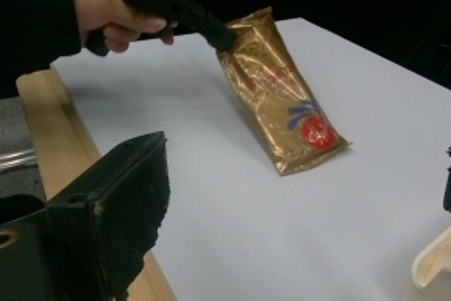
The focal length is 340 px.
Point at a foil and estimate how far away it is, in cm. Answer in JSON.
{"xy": [301, 139], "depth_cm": 35.6}
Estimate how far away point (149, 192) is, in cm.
7.8
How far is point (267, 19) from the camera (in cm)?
38.1
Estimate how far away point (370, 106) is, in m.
0.47
